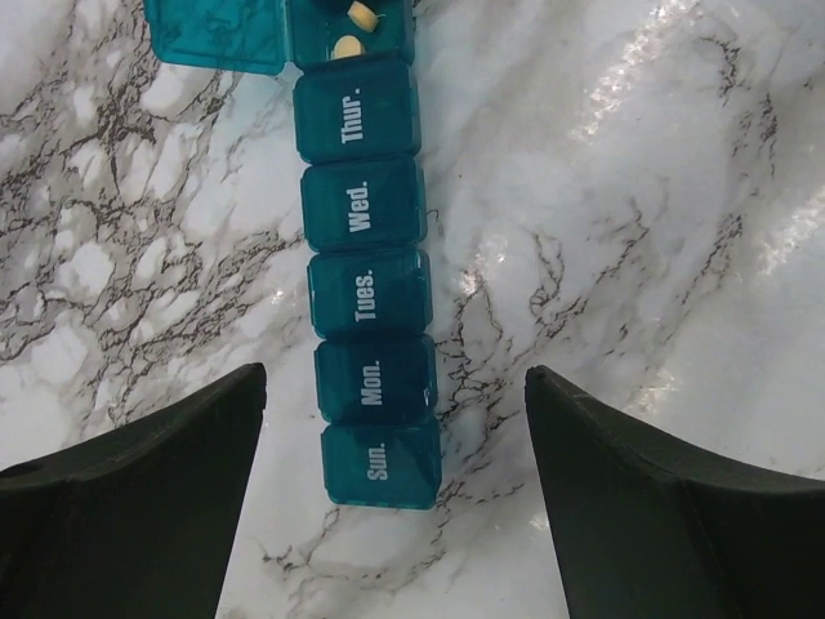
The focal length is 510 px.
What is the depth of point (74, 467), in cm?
7.6
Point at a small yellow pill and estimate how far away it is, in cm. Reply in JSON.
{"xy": [348, 45], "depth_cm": 16.9}
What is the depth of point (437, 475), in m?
0.171
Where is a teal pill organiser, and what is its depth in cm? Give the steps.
Location: (365, 205)
Edges: (304, 210), (423, 199)
Size in pixels = sqrt((423 - 304)^2 + (210 - 199)^2) = 120 px
Physical size ≈ 3.9 cm
Depth = focal length * physical size / size in pixels = 510 * 3.9 / 120 = 16.6 cm
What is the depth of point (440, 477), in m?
0.175
